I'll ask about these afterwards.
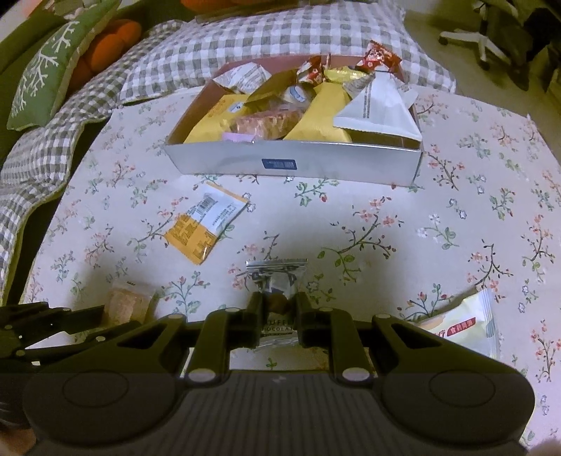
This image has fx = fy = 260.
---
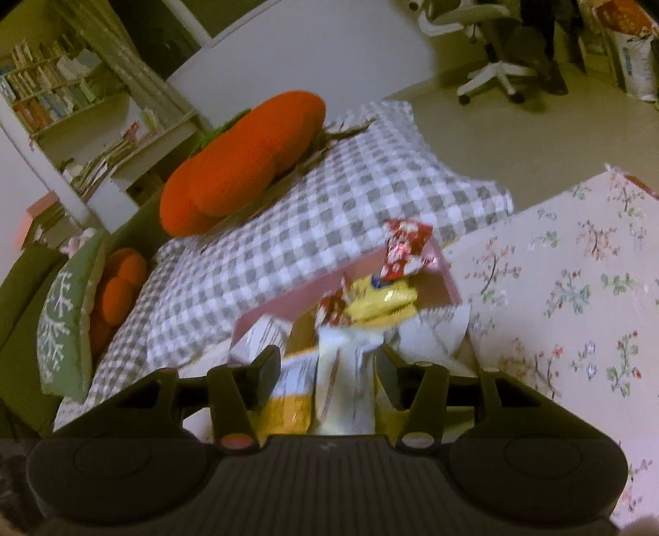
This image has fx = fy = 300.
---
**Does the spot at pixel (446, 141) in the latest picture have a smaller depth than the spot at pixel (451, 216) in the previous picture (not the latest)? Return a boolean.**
false

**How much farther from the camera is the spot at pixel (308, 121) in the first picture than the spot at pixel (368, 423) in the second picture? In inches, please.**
1.8in

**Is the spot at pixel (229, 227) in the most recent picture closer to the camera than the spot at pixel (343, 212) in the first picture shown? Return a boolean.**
false

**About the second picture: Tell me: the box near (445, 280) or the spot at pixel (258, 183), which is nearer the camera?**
the box near (445, 280)

